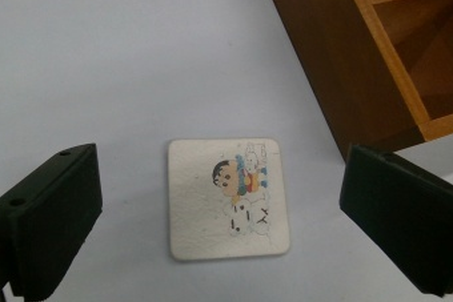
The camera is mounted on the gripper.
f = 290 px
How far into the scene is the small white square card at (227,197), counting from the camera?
It's about 14.2 cm away.
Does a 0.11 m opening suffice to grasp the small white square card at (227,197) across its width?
Yes.
